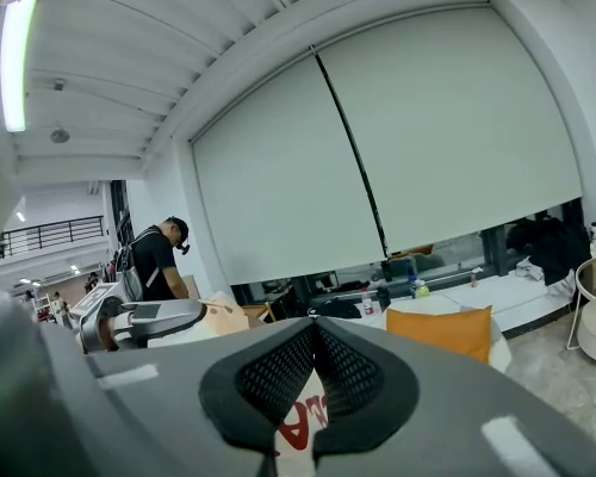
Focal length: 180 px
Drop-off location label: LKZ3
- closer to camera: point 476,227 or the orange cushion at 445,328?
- the orange cushion at 445,328
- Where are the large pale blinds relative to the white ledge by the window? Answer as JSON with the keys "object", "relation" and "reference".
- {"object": "large pale blinds", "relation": "above", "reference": "white ledge"}
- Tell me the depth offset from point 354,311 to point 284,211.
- 0.22 m
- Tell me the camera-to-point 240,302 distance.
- 2.05 m
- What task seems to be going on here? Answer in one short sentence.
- A man in a cap is looking down at something in front of him, but the exact task isn't clear.
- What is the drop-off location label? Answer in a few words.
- LKZ3
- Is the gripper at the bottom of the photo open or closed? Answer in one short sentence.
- The gripper looks closed or nearly closed, with its finger tips close together.
